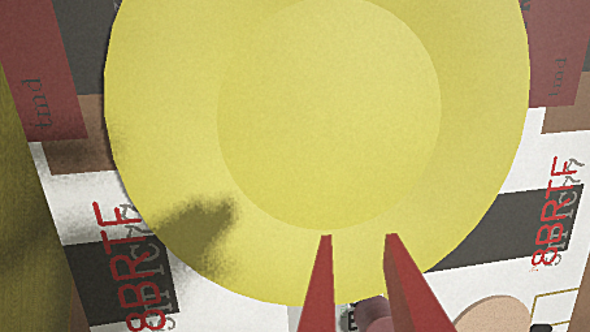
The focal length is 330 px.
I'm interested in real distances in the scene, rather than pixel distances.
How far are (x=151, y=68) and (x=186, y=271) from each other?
5.32 inches

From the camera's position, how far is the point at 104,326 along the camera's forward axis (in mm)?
233

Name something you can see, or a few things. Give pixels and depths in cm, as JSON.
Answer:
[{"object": "cylinder", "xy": [374, 323], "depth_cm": 23.4}, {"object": "plate", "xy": [315, 107], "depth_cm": 20.7}, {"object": "coaster", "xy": [494, 328], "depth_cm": 28.6}]

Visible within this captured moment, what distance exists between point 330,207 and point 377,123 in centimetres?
6.6

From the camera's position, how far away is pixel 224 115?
20.1 cm

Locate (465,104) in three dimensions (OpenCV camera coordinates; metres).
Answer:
(0.116, -0.041, 0.216)

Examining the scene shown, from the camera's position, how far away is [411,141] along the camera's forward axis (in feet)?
0.730

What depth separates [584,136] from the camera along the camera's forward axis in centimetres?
24.6

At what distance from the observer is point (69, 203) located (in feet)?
0.679

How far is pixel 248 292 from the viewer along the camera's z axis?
0.221m

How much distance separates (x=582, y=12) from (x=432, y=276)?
0.723ft

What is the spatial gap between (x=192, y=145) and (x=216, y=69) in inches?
1.81

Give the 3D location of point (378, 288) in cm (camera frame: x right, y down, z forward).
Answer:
(6.4, 9.2, 23.7)

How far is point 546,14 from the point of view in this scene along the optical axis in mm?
216

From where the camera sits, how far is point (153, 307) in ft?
0.770
